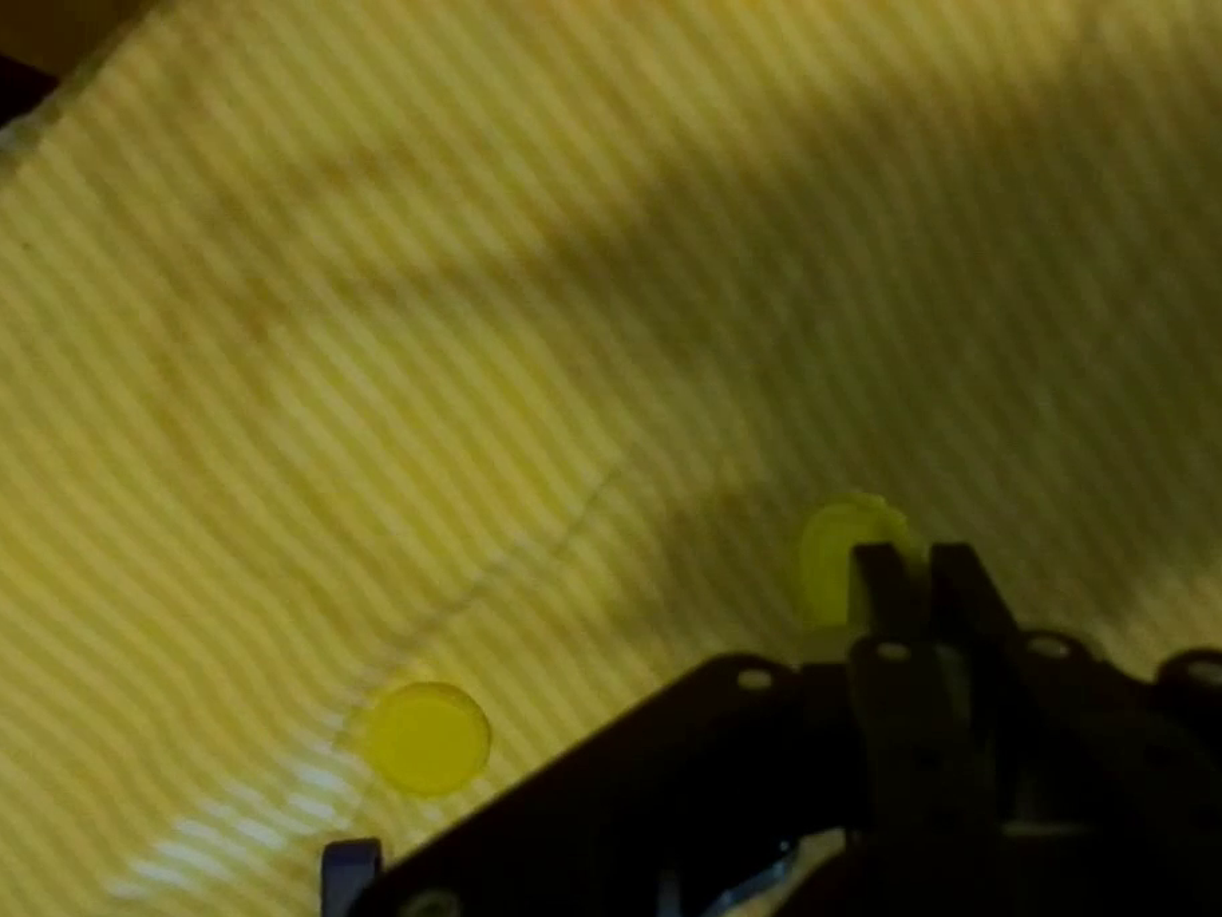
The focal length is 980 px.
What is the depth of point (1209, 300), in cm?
23.1
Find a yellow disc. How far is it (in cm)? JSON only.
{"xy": [426, 731], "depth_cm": 26.7}
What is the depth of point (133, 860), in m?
0.261
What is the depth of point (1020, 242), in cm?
23.8
